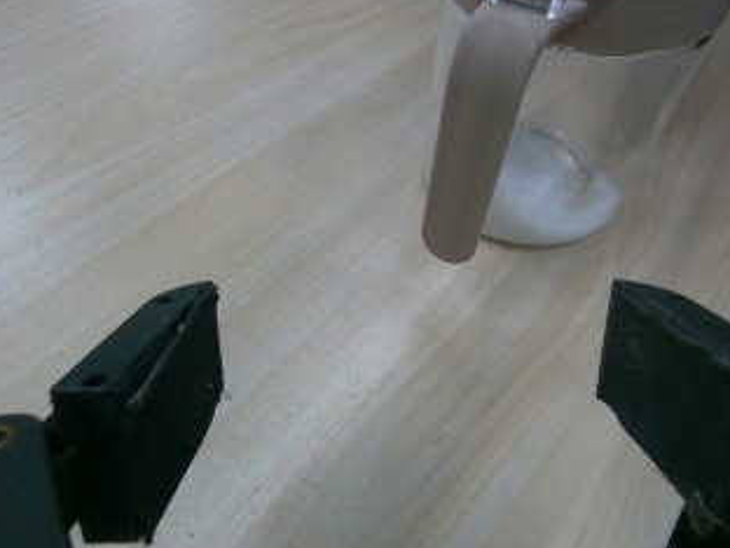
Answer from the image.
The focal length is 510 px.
Now find how far the surface at column 24, row 352 is from the surface at column 532, row 401. (Unit: mm) Just the number.
=> 157
Which one is less deep in the scene, the surface at column 532, row 401 or the surface at column 515, row 22?
=> surface at column 515, row 22
How far from the camera would you say the surface at column 24, row 352 is, in mm? Just the number.
=> 158
Check whether the surface at column 581, row 272 lies at a greater depth than the surface at column 312, row 382.
=> yes
If I drew a straight line from the surface at column 581, row 272 to the surface at column 515, row 22, how long would it be, in mm? Just the number.
=> 101
If I'm looking through this camera, how far away is the surface at column 389, row 420, in mm? Just the number.
=> 147
